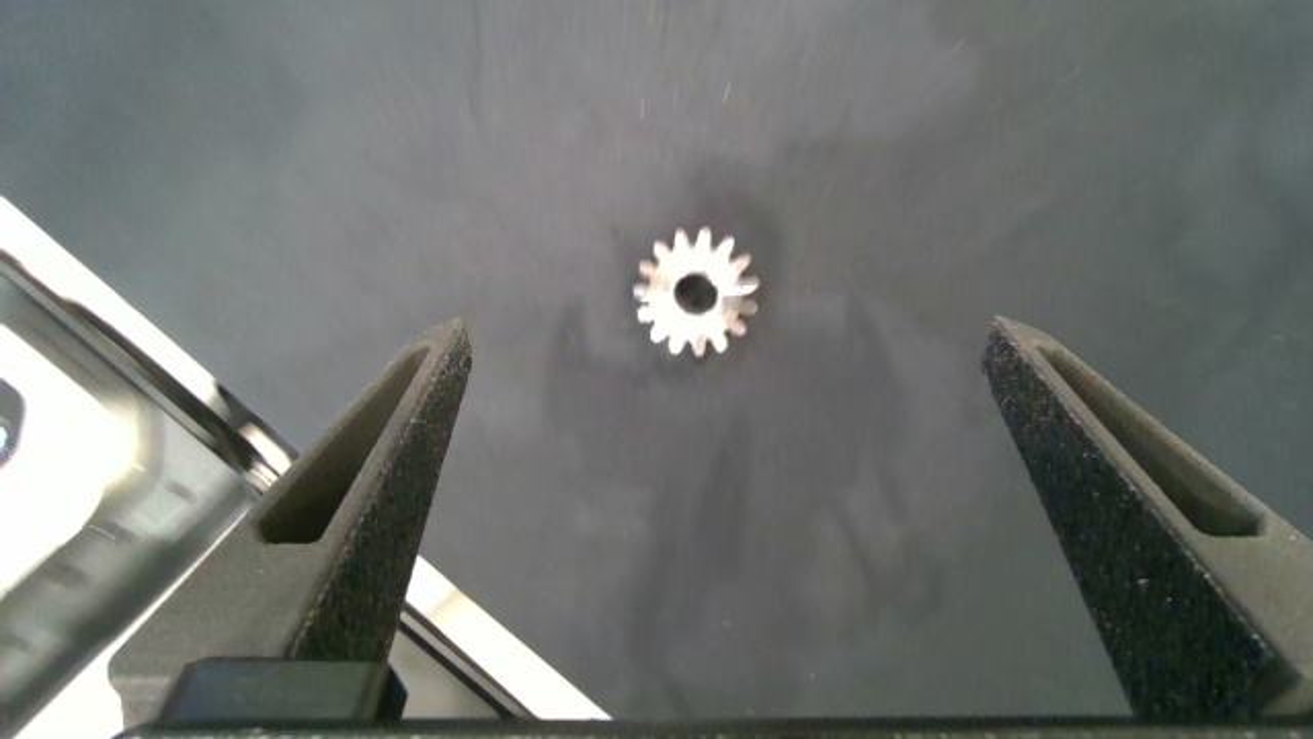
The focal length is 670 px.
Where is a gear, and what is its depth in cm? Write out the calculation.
Location: (694, 304)
Edge pixels: (691, 347), (701, 230)
Apparent size = sqrt((701 - 691)**2 + (347 - 230)**2) = 117 px
Physical size ~ 3.8 cm
Depth = focal length * physical size / apparent size = 670 * 3.8 / 117 = 21.8 cm
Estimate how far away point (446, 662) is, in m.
0.290
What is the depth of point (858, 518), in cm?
25.9
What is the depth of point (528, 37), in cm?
22.8
